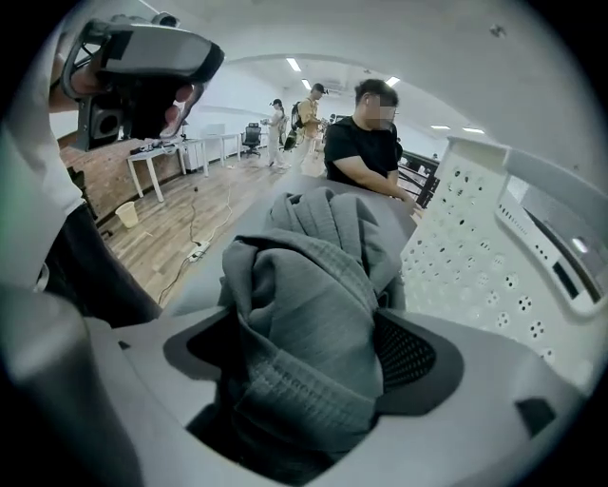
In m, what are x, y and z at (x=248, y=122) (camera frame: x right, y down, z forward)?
(-1.844, -3.892, 3.724)

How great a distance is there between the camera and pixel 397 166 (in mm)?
747

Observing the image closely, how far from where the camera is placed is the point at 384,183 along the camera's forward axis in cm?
66.7

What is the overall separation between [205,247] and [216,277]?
1260mm

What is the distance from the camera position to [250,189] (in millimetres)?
2207

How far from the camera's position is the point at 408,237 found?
0.332m

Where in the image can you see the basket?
(494, 258)

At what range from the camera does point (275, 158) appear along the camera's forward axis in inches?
127.21

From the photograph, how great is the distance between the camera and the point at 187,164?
2398 millimetres

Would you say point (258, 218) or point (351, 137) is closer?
point (258, 218)

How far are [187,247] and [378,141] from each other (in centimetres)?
170.9

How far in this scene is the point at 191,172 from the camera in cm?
253.2

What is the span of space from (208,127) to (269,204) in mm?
3715

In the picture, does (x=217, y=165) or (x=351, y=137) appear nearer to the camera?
(x=351, y=137)

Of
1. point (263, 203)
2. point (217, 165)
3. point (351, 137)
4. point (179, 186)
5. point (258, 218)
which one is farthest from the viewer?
point (217, 165)

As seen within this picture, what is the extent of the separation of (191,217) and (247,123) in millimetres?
4236

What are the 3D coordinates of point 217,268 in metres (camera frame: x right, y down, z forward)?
(-0.134, 0.044, 0.197)

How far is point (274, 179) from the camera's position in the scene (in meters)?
2.705
